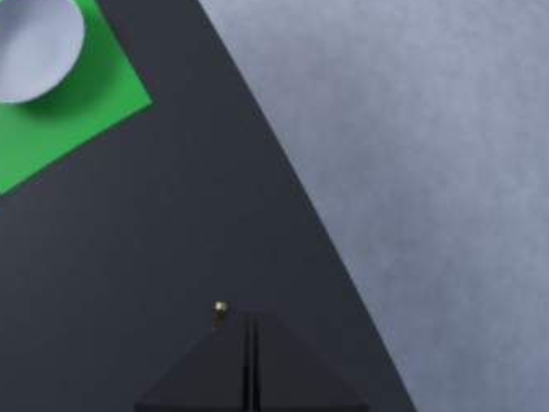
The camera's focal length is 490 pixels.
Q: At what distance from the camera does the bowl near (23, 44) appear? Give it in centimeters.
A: ~36.7cm
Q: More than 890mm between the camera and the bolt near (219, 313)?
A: no
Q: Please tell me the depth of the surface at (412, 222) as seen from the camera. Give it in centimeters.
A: ~123.8cm
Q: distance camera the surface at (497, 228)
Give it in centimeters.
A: ~127.2cm
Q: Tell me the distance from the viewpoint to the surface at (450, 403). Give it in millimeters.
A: ~1200mm
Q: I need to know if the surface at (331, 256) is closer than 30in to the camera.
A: yes
